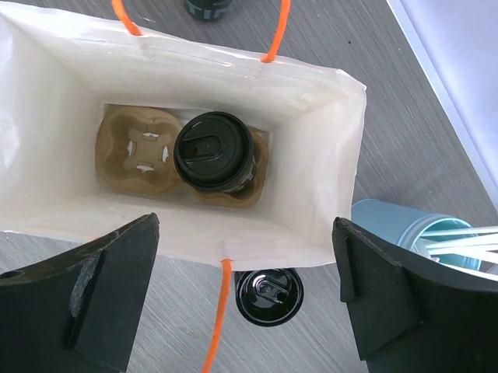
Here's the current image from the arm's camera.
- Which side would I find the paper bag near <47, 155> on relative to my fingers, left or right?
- Should be left.
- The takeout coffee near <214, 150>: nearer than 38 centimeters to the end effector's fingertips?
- Yes
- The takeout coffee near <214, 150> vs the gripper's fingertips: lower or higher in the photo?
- The takeout coffee near <214, 150> is higher in the photo.
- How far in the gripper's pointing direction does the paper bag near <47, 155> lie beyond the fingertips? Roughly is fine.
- 8 centimeters or so.
